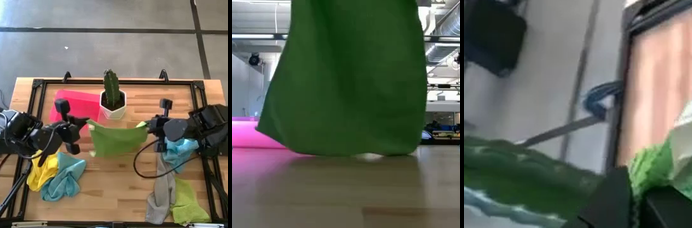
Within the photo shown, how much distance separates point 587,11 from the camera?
10.294 ft

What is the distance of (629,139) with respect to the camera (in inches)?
26.97

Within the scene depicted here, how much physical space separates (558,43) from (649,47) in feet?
8.319

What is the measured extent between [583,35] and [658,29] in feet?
7.487

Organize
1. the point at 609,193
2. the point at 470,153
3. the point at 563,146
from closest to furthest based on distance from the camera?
the point at 609,193, the point at 470,153, the point at 563,146

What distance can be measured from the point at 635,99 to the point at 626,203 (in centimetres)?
65.4

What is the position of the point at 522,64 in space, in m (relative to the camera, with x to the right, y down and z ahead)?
(-0.499, -0.449, 3.605)

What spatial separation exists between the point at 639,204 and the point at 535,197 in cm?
22.8

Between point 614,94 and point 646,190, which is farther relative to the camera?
point 614,94

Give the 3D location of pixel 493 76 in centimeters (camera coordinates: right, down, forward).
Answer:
(-83.4, -37.1, 395.3)

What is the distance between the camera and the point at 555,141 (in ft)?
8.588

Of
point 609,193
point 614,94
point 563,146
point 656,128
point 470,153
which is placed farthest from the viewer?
point 563,146

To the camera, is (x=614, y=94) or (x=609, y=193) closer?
(x=609, y=193)

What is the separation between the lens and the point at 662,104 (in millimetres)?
663

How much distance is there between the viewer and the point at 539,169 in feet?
1.024

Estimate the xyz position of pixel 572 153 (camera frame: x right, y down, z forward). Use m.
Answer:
(-0.033, 0.246, 2.420)

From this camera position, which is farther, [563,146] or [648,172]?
[563,146]

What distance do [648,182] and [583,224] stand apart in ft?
0.087

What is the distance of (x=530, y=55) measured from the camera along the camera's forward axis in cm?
356.6

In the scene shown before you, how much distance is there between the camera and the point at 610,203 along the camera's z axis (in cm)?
8.0

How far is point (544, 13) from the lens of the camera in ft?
12.495

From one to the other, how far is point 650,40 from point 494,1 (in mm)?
3090

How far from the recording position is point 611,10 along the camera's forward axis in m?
2.865
